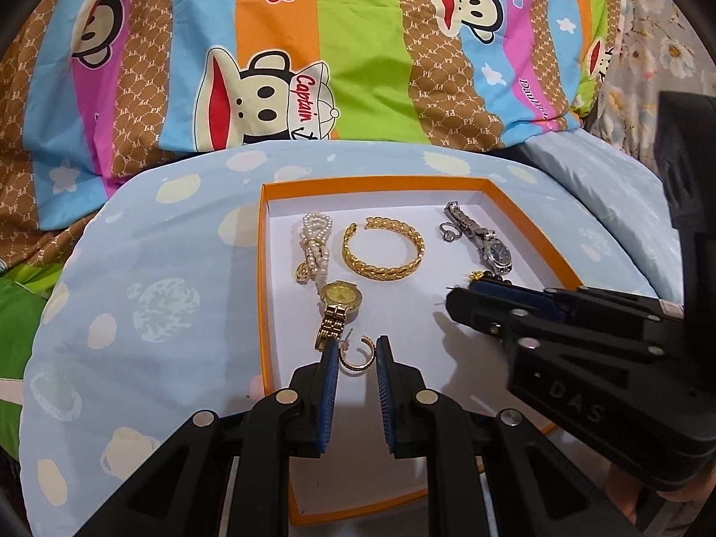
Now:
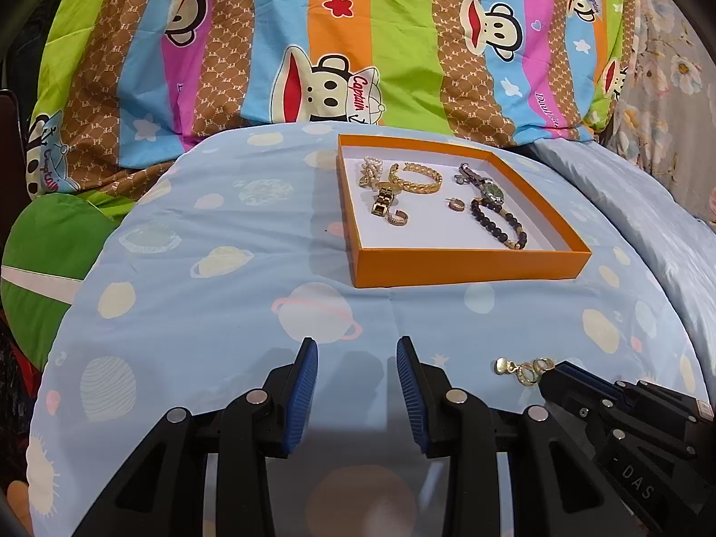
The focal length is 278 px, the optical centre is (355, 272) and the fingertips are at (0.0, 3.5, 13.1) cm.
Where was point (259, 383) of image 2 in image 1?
out of view
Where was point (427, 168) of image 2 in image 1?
[399, 222]
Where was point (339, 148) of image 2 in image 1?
[263, 206]
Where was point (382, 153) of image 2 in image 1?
[331, 205]
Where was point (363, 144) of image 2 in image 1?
[301, 194]
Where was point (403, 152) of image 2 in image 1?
[364, 198]
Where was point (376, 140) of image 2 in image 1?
[321, 185]
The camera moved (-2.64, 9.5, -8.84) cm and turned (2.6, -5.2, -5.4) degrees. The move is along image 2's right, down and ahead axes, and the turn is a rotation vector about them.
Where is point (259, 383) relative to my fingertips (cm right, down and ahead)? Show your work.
In image 1: out of view, so can't triangulate
Depth ≈ 12.4 cm
Right of the camera ≈ -4.7 cm
Down from the camera ≈ 5.5 cm
Offset = (right, down, depth) − fingertips = (-4.7, 5.5, 12.4) − (0.0, 3.5, 13.1) = (-4.7, 2.0, -0.7) cm
Between the fingers? no
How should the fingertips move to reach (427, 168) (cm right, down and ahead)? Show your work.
In image 1: (399, 222)
Lens distortion: too large to triangulate
Depth ≈ 29.4 cm
Right of the camera ≈ 8.2 cm
Down from the camera ≈ -11.8 cm
Offset = (right, down, depth) − fingertips = (8.2, -11.8, 29.4) − (0.0, 3.5, 13.1) = (8.2, -15.3, 16.3) cm
Between the fingers? no
